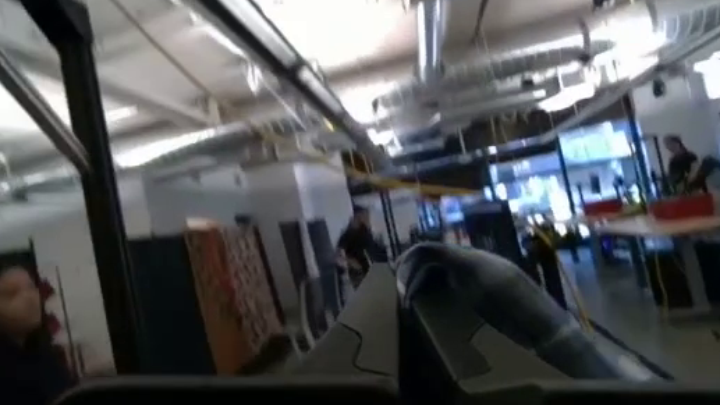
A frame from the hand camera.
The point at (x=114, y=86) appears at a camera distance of 11.6 ft.
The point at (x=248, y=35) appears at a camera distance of 6.3 ft.
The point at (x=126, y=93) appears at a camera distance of 12.0 ft.
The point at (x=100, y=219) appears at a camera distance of 1.9 ft.
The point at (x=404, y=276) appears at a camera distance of 0.3 ft.
